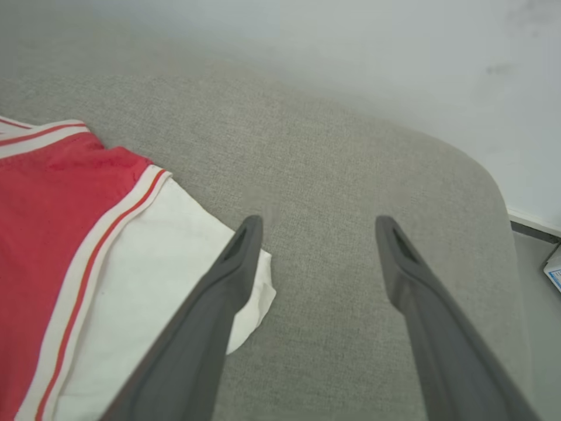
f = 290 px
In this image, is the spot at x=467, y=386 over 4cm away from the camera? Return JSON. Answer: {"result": true}
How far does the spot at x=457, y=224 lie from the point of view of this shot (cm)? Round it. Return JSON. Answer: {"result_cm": 27}
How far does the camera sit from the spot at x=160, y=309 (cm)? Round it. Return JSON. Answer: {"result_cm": 19}
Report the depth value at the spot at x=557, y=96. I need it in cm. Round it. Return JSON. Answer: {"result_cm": 38}
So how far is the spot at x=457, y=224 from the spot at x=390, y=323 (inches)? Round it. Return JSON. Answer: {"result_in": 5}
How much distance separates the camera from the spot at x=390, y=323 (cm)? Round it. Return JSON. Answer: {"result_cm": 21}
